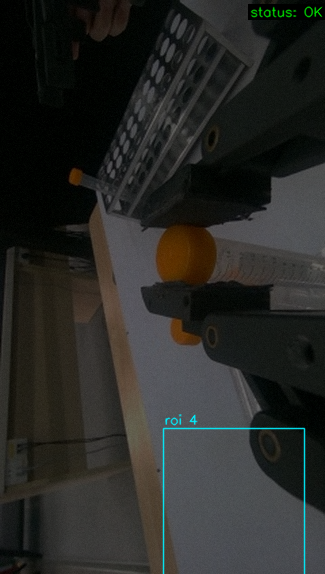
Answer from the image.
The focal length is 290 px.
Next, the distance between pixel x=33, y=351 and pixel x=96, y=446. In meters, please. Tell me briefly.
Somewhere around 0.65 m.
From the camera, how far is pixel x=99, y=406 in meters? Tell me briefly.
That's 2.14 m.
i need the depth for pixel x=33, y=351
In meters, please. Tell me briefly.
1.53 m or so.
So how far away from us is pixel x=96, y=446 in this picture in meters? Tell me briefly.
Close to 1.65 m.
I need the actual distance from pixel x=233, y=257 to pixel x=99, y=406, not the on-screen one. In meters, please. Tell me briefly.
Somewhere around 2.28 m.
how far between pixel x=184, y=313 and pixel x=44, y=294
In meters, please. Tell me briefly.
Close to 1.80 m.
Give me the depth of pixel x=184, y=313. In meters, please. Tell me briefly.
Close to 0.08 m.
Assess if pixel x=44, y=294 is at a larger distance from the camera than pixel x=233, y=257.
yes
